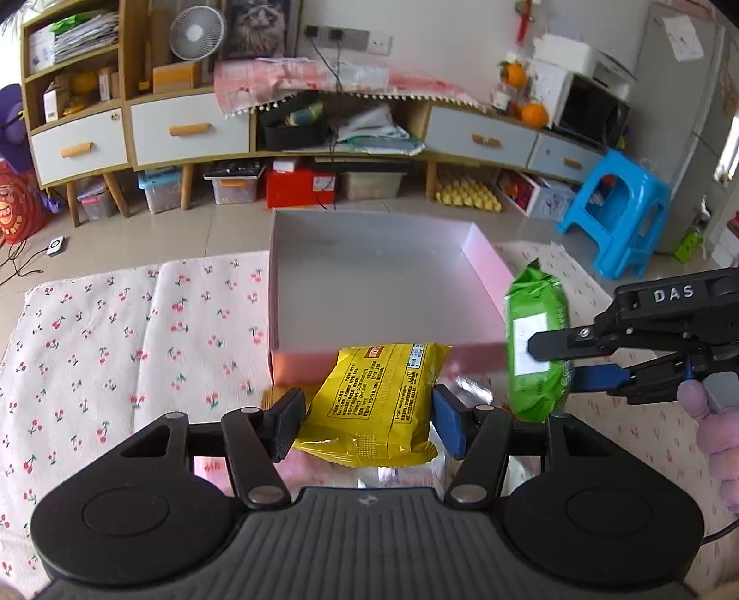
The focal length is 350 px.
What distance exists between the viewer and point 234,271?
0.337m

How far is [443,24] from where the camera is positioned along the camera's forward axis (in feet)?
2.947

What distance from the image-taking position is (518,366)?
18.8cm

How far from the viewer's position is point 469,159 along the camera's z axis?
108.4cm

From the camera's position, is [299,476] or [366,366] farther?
[299,476]

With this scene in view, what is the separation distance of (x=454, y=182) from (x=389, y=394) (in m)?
1.323

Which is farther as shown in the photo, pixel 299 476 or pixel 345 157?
pixel 345 157

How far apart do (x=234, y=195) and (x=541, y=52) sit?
4.235 ft

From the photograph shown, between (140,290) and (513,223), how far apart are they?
4.182ft

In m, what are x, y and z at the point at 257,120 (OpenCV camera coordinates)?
(-0.306, -0.544, 0.821)

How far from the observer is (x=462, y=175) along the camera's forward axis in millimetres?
1353

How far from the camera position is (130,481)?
5.3 cm

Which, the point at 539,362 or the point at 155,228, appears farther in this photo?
the point at 155,228

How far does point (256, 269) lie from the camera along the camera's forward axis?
343mm

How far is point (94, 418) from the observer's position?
199 millimetres

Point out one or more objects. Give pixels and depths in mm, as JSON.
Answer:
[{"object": "yellow packet", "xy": [377, 402], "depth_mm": 131}, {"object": "pink box", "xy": [384, 286], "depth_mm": 356}, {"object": "cherry-print cloth", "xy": [116, 333], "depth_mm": 258}]

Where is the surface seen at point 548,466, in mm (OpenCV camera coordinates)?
(43, 36, 67)

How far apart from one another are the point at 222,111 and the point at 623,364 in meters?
1.024
